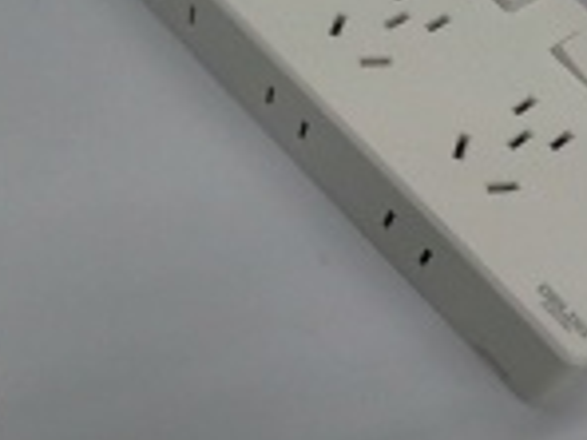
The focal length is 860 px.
Camera distance of the spot at pixel (513, 239), in cm?
Answer:
19.3 cm.
Guess how far the spot at pixel (501, 13) is from the lens. I need it in cm.
Answer:
Its depth is about 22.9 cm.
Distance of the spot at pixel (89, 204) from the lens, in cm?
Answer:
The depth is 20.8 cm.
